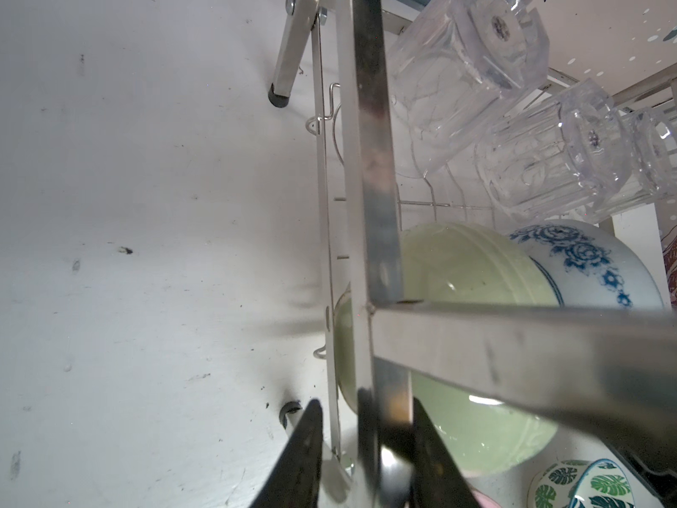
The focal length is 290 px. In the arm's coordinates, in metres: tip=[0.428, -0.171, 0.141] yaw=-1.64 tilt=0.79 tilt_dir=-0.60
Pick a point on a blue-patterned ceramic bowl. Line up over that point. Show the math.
Blue-patterned ceramic bowl: pixel (595, 274)
Going straight down, the gripper lands at: (359, 413)
Gap right in the picture: about 0.131 m
Gap up in the picture: about 0.046 m
Picture right, in the arm's axes = (cos(yaw), sin(yaw)) = (cos(-1.64), sin(-1.64)) = (-0.069, -0.998)
Picture up, in the arm's axes = (-sin(yaw), cos(yaw)) = (0.998, -0.069)
Move = gap right * picture right + gap up * picture up = 0.131 * (-0.069, -0.998) + 0.046 * (0.998, -0.069) = (0.037, -0.134) m
Target = tip + move = (0.428, -0.171) + (0.037, -0.134) = (0.465, -0.305) m
Length of the move = sqrt(0.037^2 + (-0.134)^2) = 0.139 m
Lined up to begin with (within 0.02 m)? 0.139 >= 0.02, so no
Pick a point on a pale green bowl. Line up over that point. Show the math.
Pale green bowl: pixel (463, 263)
Going straight down, the gripper lands at: (359, 413)
Gap right in the picture: about 0.043 m
Gap up in the picture: about 0.047 m
Picture right, in the arm's axes = (cos(yaw), sin(yaw)) = (cos(-1.64), sin(-1.64)) = (-0.069, -0.998)
Picture up, in the arm's axes = (-sin(yaw), cos(yaw)) = (0.998, -0.069)
Move = gap right * picture right + gap up * picture up = 0.043 * (-0.069, -0.998) + 0.047 * (0.998, -0.069) = (0.044, -0.046) m
Target = tip + move = (0.428, -0.171) + (0.044, -0.046) = (0.472, -0.217) m
Length of the move = sqrt(0.044^2 + (-0.046)^2) = 0.064 m
Lined up to begin with (within 0.02 m)? 0.064 >= 0.02, so no
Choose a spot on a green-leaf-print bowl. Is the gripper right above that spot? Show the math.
Green-leaf-print bowl: pixel (576, 484)
Going straight down, the gripper lands at: (359, 413)
Gap right in the picture: about 0.258 m
Gap up in the picture: about -0.116 m
Picture right, in the arm's axes = (cos(yaw), sin(yaw)) = (cos(-1.64), sin(-1.64)) = (-0.069, -0.998)
Picture up, in the arm's axes = (-sin(yaw), cos(yaw)) = (0.998, -0.069)
Move = gap right * picture right + gap up * picture up = 0.258 * (-0.069, -0.998) + (-0.116) * (0.998, -0.069) = (-0.134, -0.249) m
Target = tip + move = (0.428, -0.171) + (-0.134, -0.249) = (0.294, -0.420) m
Length of the move = sqrt((-0.134)^2 + (-0.249)^2) = 0.283 m
Lined up (within 0.02 m)? 0.283 >= 0.02, so no
